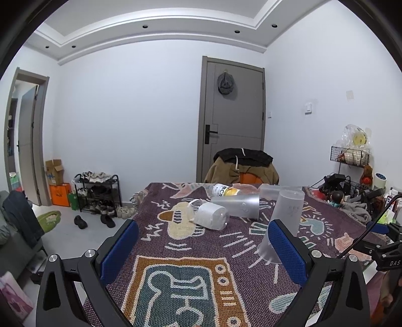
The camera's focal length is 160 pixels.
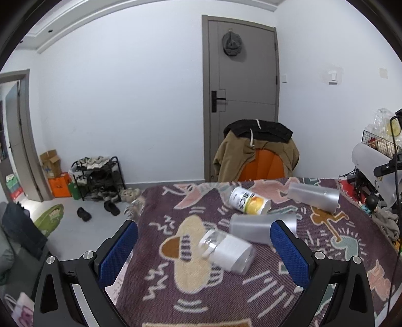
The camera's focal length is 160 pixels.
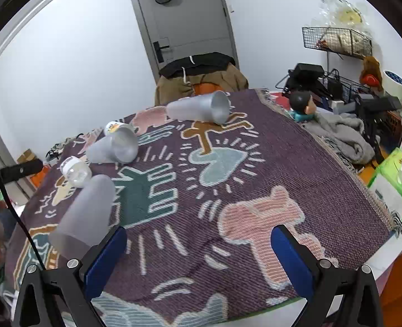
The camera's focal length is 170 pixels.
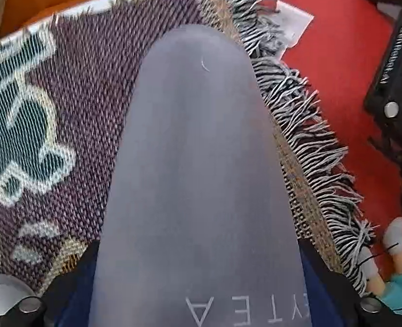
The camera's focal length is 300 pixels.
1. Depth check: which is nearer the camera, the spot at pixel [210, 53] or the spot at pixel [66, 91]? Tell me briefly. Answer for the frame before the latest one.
The spot at pixel [210, 53] sits closer.
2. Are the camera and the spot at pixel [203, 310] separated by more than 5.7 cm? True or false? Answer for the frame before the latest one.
True.
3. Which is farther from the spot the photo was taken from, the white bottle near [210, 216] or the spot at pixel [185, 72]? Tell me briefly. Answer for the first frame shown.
The spot at pixel [185, 72] is more distant.
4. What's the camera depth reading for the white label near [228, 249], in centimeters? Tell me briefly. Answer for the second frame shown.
I'd say 25 cm.
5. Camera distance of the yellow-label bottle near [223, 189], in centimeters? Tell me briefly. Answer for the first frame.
Depth: 57 cm.
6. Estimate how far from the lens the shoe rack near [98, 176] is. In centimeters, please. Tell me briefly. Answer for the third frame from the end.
It's about 158 cm away.
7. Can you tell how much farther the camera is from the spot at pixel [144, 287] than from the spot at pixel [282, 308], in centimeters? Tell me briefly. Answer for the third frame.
It's 5 cm farther away.
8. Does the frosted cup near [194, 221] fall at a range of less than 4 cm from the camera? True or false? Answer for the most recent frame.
False.
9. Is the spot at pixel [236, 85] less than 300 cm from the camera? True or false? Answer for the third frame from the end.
True.
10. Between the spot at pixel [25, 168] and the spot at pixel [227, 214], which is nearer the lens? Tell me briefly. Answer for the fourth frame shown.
The spot at pixel [227, 214], it seems.
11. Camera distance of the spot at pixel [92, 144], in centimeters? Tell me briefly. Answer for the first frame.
The camera is 166 cm from the spot at pixel [92, 144].
